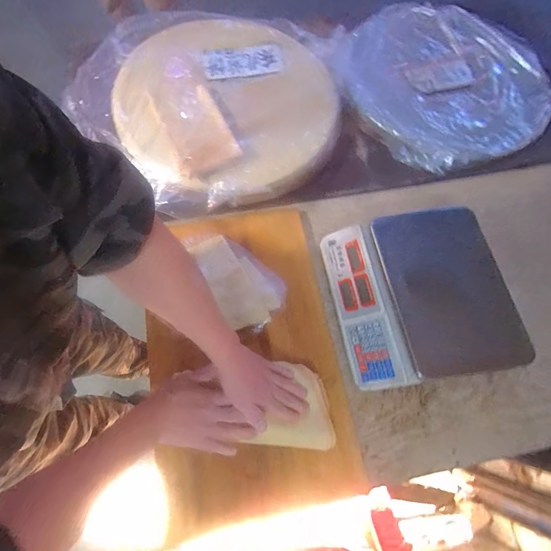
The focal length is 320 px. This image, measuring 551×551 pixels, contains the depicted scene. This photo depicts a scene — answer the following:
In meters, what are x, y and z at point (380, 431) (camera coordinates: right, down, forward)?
(0.201, 0.302, 0.632)

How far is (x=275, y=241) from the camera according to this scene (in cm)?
71.6

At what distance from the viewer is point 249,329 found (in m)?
0.62

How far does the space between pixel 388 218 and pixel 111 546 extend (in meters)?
1.45

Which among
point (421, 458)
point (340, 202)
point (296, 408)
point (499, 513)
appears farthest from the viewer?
point (499, 513)

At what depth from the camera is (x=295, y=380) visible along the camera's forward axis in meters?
0.58

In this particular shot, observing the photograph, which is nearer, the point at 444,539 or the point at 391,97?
the point at 391,97

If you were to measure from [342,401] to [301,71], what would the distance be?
854 mm

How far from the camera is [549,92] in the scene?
966 mm

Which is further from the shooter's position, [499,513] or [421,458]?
[499,513]

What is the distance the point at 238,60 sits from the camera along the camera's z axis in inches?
32.52

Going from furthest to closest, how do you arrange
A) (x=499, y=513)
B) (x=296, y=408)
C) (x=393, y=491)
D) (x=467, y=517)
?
1. (x=393, y=491)
2. (x=467, y=517)
3. (x=499, y=513)
4. (x=296, y=408)

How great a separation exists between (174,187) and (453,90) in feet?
2.80

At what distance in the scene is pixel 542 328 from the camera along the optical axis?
777mm

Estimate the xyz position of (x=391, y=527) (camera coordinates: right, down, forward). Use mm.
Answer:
(399, 871, 1142)

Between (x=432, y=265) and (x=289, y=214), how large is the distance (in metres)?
0.33

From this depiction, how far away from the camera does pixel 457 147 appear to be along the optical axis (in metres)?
0.85

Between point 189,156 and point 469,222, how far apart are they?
0.60 metres

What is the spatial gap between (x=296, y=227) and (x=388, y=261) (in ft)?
0.73

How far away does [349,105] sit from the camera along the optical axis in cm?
87.4

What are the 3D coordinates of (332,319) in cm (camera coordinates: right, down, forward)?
(12.0, 9.5, 69.0)

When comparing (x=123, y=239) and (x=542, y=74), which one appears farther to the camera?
(x=542, y=74)

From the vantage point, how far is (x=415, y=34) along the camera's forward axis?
986 millimetres
